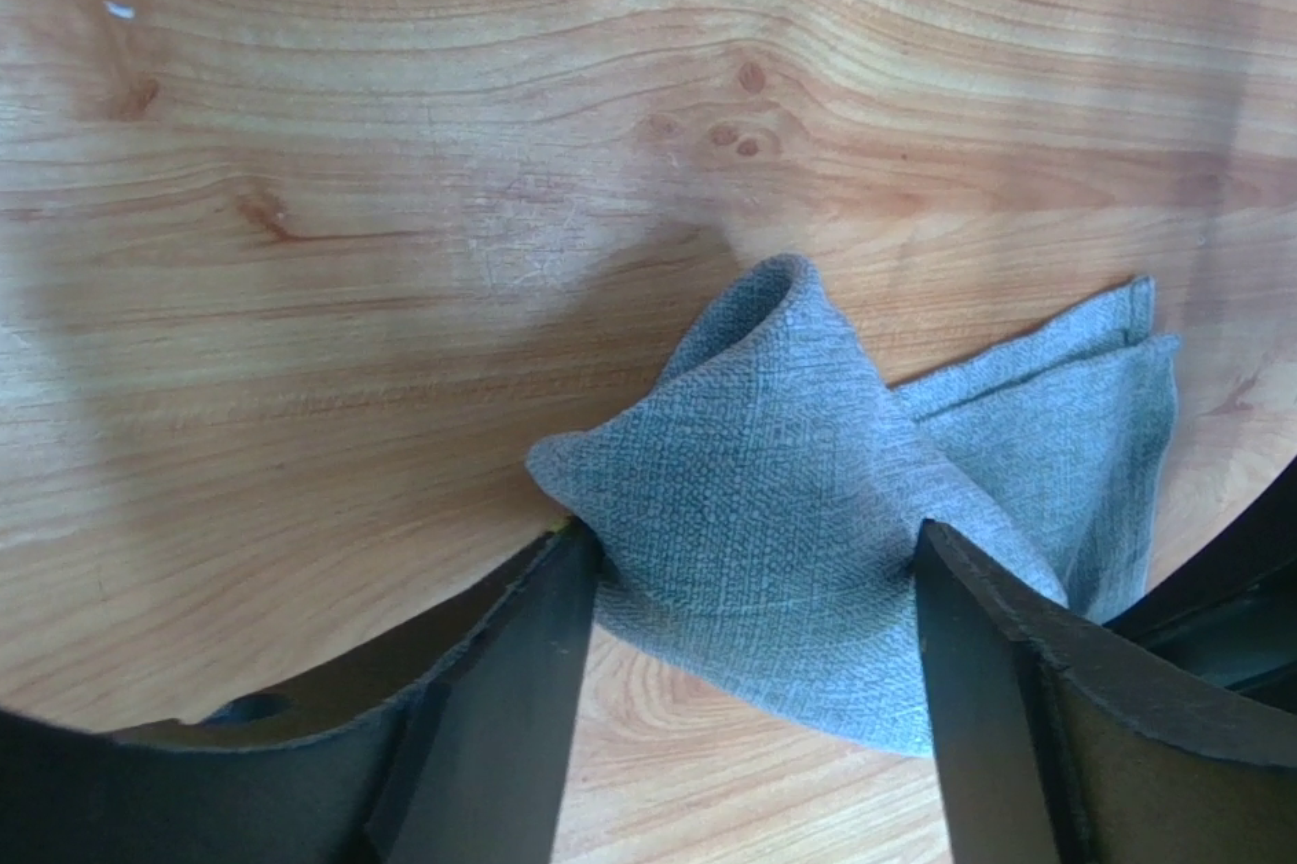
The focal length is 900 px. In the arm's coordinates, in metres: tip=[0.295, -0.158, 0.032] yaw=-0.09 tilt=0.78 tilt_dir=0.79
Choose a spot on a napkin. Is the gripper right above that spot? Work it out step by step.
Napkin: pixel (797, 464)
Going straight down, the gripper lands at: (755, 544)
Gap right in the picture ≈ 0.005 m
Gap up in the picture ≈ 0.014 m
Picture right, in the arm's axes = (cos(yaw), sin(yaw)) = (cos(-0.09), sin(-0.09)) = (0.996, -0.090)
Picture up, in the arm's axes = (-sin(yaw), cos(yaw)) = (0.090, 0.996)
Move = gap right × picture right + gap up × picture up = 0.005 × (0.996, -0.090) + 0.014 × (0.090, 0.996) = (0.006, 0.013) m
Target = tip + move = (0.295, -0.158) + (0.006, 0.013) = (0.301, -0.145) m
Length of the move = √(0.006² + 0.013²) = 0.014 m
Lined up (within 0.02 m)? 0.014 < 0.02, so yes
